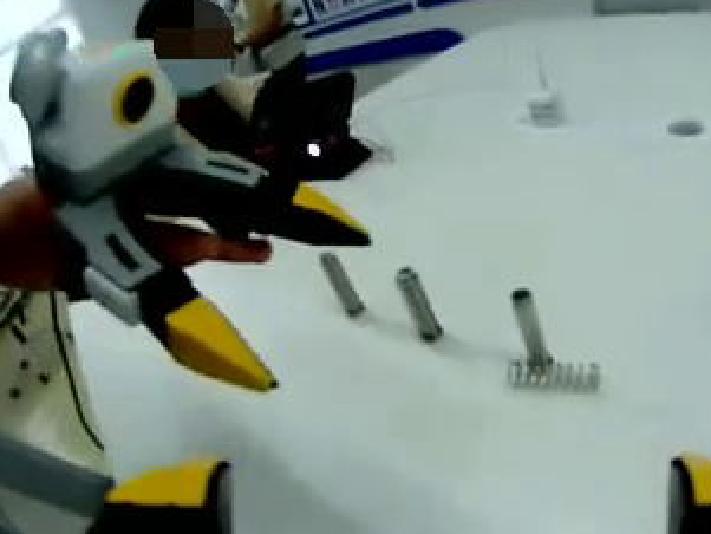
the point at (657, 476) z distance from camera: 188 millimeters
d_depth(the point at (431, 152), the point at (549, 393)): 350 millimeters
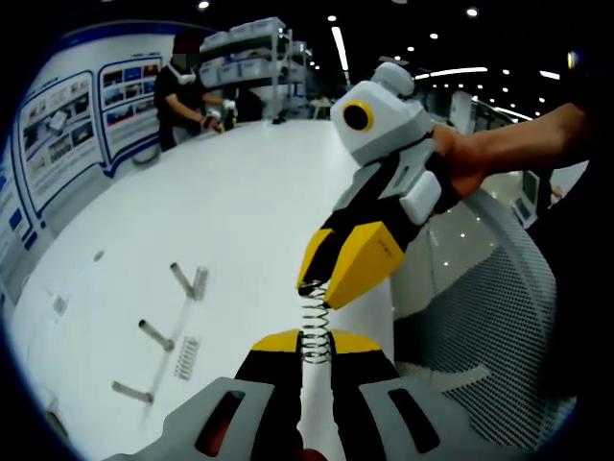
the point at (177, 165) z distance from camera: 685 millimeters
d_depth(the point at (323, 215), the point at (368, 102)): 257 millimeters
